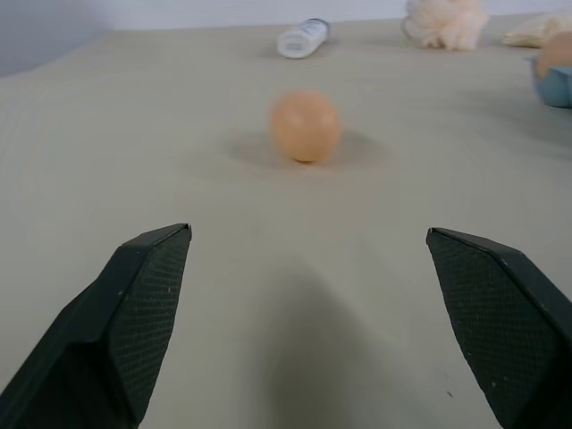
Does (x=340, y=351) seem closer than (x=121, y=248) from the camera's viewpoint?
No

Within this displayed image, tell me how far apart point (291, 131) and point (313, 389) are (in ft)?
0.504

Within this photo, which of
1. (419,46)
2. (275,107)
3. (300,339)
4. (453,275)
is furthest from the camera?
(419,46)

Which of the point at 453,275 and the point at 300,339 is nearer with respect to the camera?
the point at 453,275

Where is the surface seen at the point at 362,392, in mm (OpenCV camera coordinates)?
(24, 54, 106)

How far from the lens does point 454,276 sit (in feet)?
0.291

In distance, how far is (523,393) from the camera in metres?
0.064

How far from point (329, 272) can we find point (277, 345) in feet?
0.136

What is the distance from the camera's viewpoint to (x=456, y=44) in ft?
1.463

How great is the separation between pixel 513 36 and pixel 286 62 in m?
0.290

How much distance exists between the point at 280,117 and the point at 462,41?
35.8 centimetres

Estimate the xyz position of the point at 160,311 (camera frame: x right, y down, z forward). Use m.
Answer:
(-0.028, 0.021, 0.078)

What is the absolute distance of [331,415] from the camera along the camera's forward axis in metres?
0.103

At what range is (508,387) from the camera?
2.66 inches

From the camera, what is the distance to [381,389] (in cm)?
10.6

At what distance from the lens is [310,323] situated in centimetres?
13.0

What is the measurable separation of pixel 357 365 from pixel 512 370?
0.056 m

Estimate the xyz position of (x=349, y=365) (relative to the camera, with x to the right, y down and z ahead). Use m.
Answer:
(0.021, 0.049, 0.115)

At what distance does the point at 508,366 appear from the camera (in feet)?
0.223

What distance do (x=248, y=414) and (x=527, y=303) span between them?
8.0 centimetres

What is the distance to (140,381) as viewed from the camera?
68 mm

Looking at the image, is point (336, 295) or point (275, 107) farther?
point (275, 107)

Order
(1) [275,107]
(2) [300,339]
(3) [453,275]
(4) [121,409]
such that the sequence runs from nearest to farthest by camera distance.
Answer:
(4) [121,409]
(3) [453,275]
(2) [300,339]
(1) [275,107]
